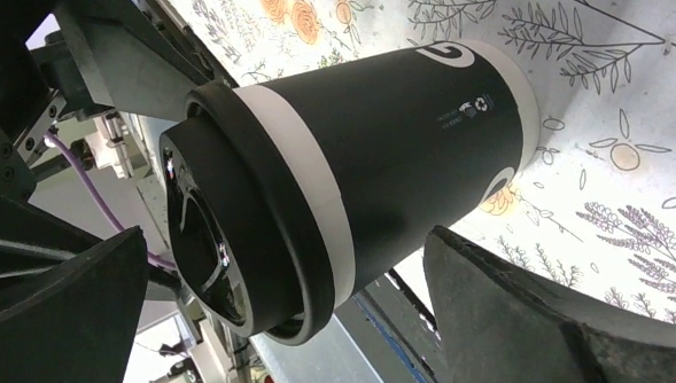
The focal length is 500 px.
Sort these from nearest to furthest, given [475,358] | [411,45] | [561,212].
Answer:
[475,358] → [561,212] → [411,45]

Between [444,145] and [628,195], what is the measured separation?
0.214 feet

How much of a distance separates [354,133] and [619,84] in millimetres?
84

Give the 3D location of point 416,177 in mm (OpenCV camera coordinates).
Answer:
(23, -4, 153)

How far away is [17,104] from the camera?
0.658 feet

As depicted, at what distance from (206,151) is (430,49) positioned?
94 millimetres

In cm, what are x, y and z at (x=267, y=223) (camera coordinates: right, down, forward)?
(-1.9, 0.8, 13.3)

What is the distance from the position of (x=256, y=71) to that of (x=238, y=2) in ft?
0.174

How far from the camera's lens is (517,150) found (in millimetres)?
183

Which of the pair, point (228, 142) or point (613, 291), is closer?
point (228, 142)

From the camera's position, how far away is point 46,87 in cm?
21.2

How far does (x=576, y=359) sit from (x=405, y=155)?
0.281 feet

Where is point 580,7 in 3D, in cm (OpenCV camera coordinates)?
(7.4, -5.7, 15.8)

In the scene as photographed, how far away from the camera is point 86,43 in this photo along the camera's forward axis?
0.195 m

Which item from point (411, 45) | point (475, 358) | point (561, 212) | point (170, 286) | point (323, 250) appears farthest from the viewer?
point (411, 45)

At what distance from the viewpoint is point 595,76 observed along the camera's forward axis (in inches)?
6.47

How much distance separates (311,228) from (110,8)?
0.409 feet

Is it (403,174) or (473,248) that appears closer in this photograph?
(473,248)

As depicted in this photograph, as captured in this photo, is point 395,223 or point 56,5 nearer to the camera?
point 395,223

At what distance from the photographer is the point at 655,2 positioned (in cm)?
14.1

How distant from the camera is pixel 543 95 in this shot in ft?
0.601

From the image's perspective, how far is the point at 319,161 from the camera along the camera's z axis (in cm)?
13.7

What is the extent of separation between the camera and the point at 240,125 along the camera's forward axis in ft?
0.437
